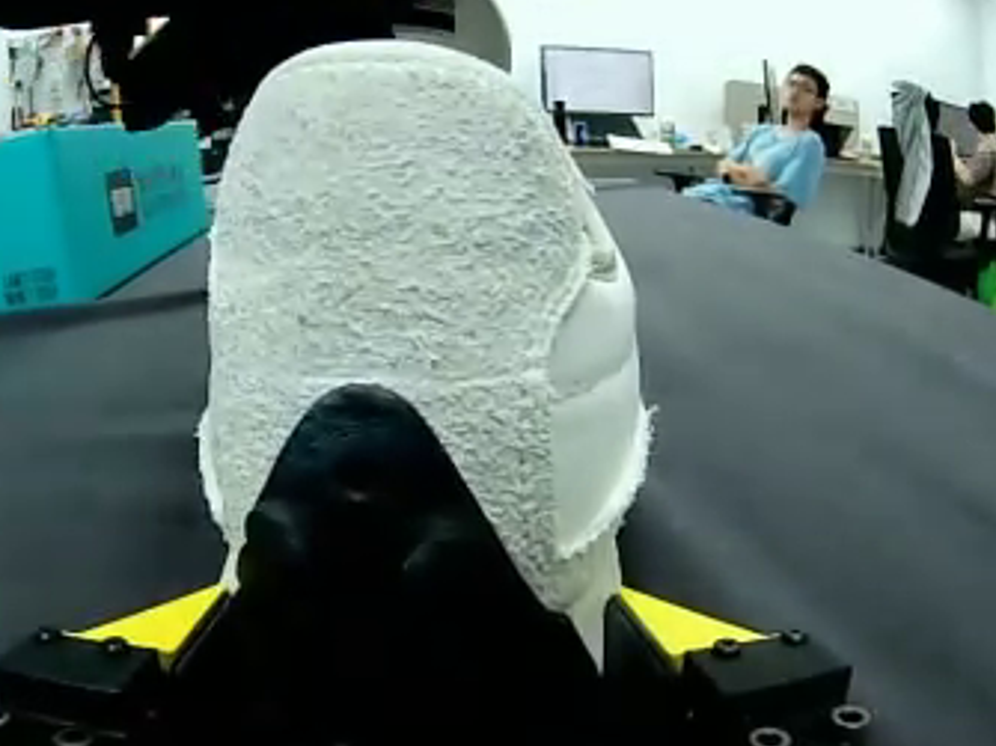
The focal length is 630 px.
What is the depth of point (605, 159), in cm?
249.8
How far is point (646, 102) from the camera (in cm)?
294.2
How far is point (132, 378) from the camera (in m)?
0.284
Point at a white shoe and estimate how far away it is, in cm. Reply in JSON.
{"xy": [414, 242], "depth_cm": 8.9}
